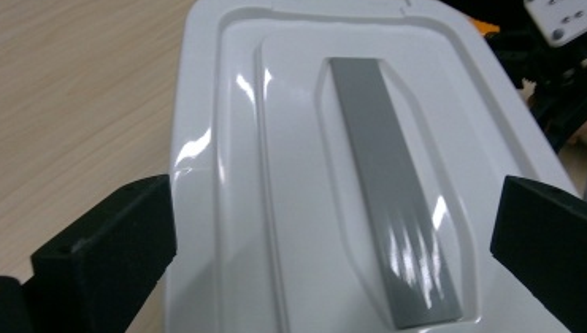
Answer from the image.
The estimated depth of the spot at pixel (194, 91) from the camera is 15.3 cm.
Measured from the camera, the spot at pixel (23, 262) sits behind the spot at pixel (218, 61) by 6.2 cm.
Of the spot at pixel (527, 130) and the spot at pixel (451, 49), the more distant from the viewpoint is the spot at pixel (451, 49).
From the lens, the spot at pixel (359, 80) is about 17.1 cm away.
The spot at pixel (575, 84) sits 25.0 cm from the camera.
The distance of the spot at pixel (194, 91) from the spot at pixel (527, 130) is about 15.5 cm.
